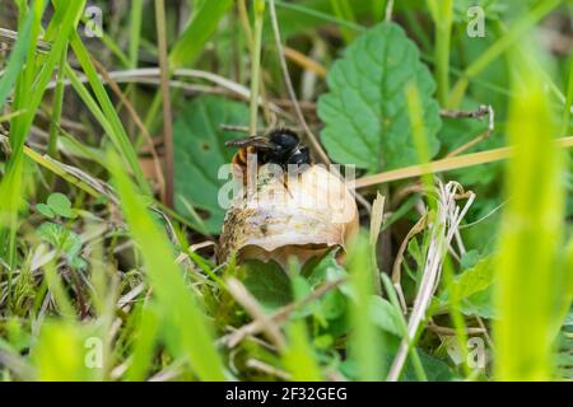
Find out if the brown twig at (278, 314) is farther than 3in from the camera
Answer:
Yes.
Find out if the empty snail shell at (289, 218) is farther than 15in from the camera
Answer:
No.
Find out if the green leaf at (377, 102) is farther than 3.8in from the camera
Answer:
Yes.
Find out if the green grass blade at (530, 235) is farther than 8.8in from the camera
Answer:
No.
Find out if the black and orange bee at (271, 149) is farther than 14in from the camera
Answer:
No.
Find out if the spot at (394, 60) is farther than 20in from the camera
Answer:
No.
